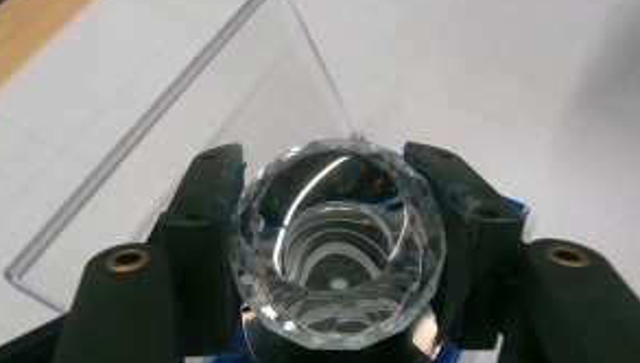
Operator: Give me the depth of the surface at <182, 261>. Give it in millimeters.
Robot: 79 millimetres
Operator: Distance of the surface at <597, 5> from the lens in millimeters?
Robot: 294 millimetres
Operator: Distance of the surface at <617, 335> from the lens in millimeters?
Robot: 61 millimetres
